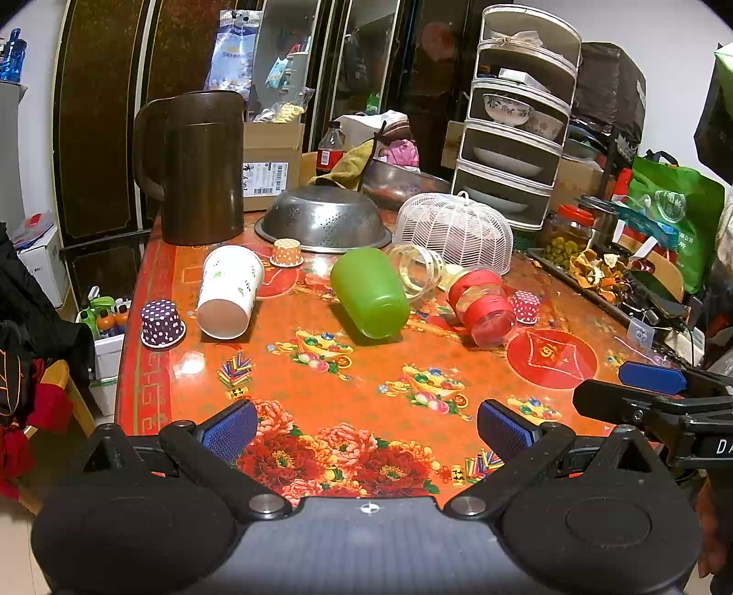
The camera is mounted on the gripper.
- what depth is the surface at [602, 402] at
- Estimated at 13.0 cm.
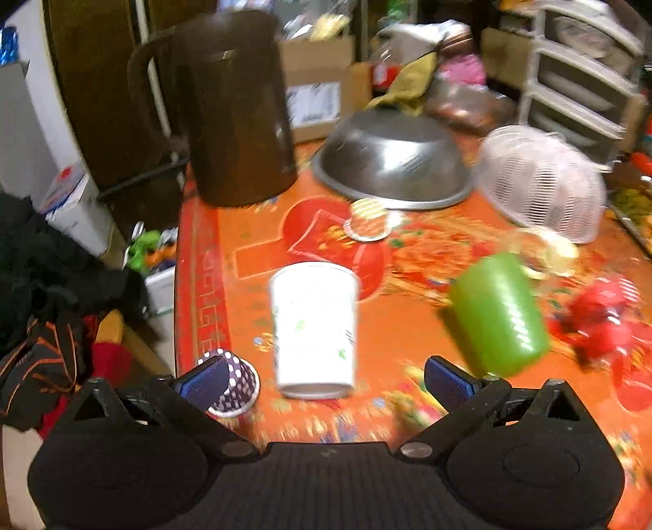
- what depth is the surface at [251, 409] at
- Estimated at 21.0 cm.
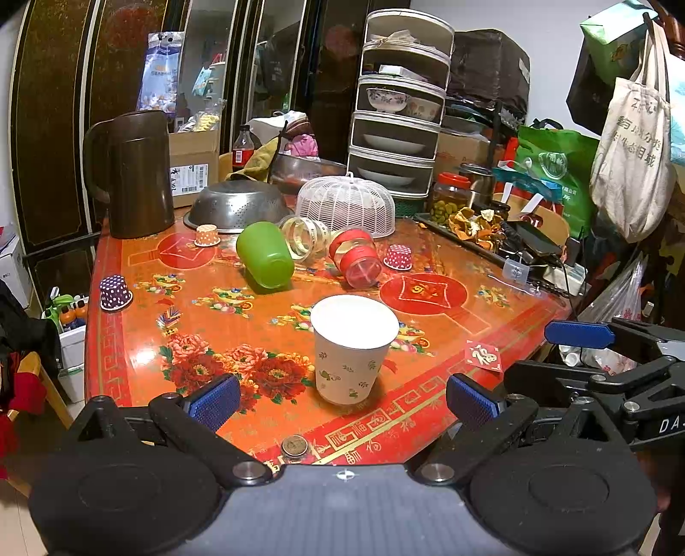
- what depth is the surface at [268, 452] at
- Estimated at 22.5 cm.
